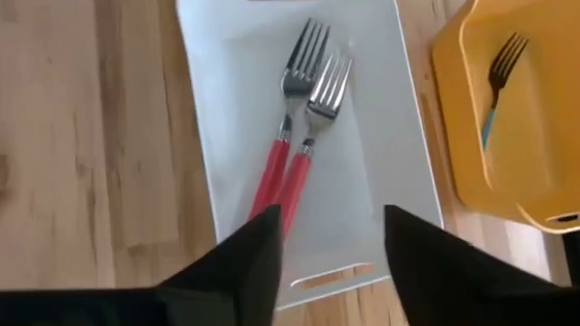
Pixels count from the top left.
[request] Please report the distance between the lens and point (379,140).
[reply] 26.0 cm
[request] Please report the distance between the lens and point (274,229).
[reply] 8.5 cm
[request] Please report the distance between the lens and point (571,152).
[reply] 31.1 cm
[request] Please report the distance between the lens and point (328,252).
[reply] 25.0 cm
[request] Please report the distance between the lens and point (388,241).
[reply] 9.8 cm
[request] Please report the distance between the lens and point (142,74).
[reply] 25.7 cm
